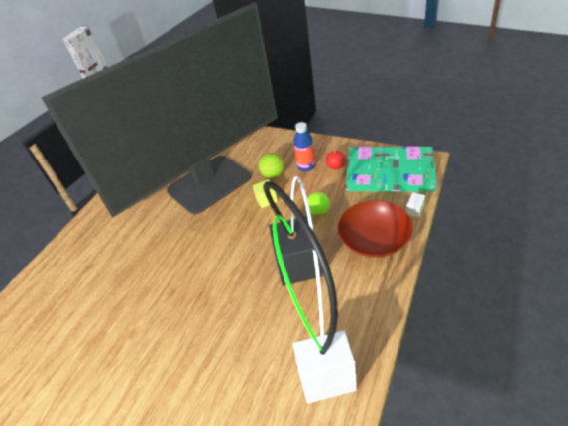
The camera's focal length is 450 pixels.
How far off is the surface at (423, 171) from whoever took this picture? (Unit: m) A rough figure will do. Leave out the unit.
=> 1.3
How far off is the surface at (495, 277) from whoever took this picture? (Unit: m) A rough figure will do. Leave out the unit.
=> 2.1
How far off is the bottle at (303, 149) from whoever took this picture? (Unit: m) A rough figure will do. Leave out the unit.
=> 1.3
How far off is the block at (415, 205) from whoever took this picture? (Unit: m) A rough figure will do. Leave out the unit.
=> 1.2
How far off is the monitor at (170, 115) from whoever took this picture? (Unit: m) A rough figure will do. Leave out the unit.
=> 1.2
How far off is the bowl at (375, 228) from whoever took this picture? (Unit: m) A rough figure will do. Leave out the unit.
=> 1.2
How far away does the surface at (296, 138) sit from the point where this was shot? (Unit: m) A rough figure will do. Leave out the unit.
=> 1.3
The surface at (389, 411) and the surface at (457, 165): which one is nearer to the camera?
=> surface at (389, 411)
